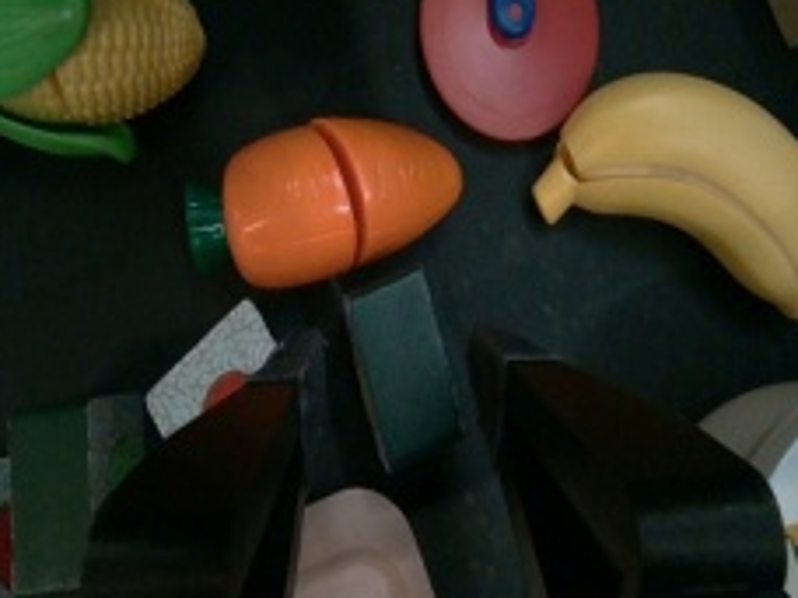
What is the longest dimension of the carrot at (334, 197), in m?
About 0.068 m, I think.
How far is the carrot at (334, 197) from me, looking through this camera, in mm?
About 153 mm from the camera.
